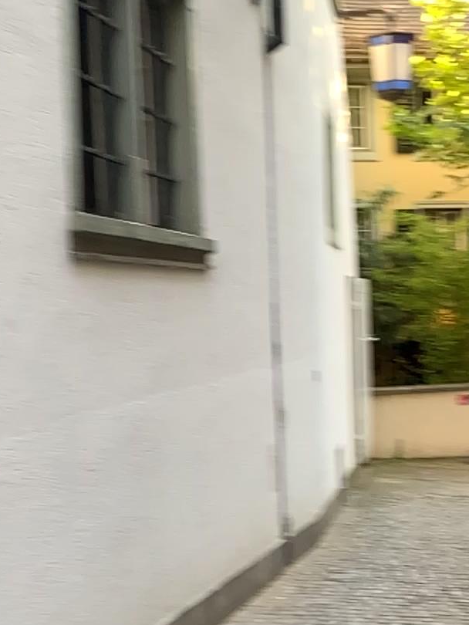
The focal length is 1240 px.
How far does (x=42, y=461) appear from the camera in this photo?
167 inches

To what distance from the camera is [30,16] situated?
429 cm

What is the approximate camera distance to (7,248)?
4.04 metres

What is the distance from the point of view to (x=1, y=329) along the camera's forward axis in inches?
156
